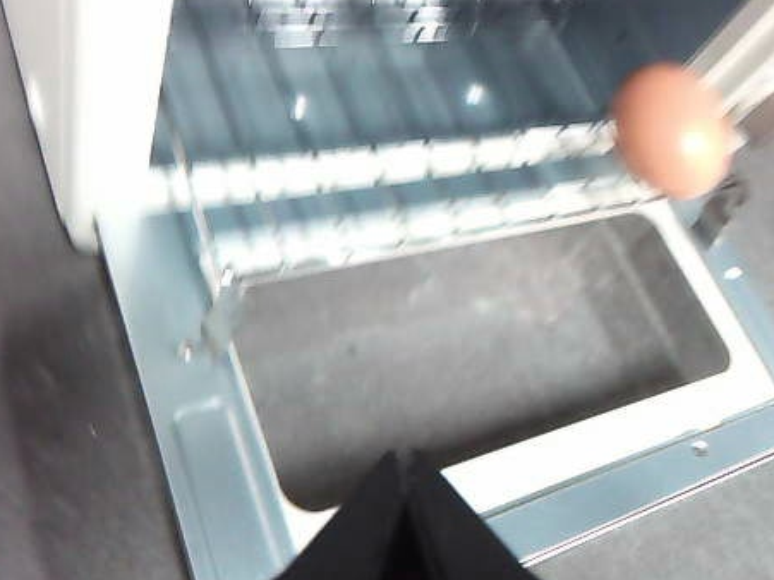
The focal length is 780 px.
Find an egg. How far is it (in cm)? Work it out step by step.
Location: (673, 138)
Edge pixels: (671, 64), (671, 196)
Size in pixels = 196 - 64 = 132 px
Physical size ≈ 6.1 cm
Depth = focal length × physical size / size in pixels = 780 × 6.1 / 132 = 36.0 cm
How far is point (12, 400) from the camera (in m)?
0.278
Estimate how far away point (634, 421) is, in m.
0.331
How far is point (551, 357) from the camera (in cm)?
37.7
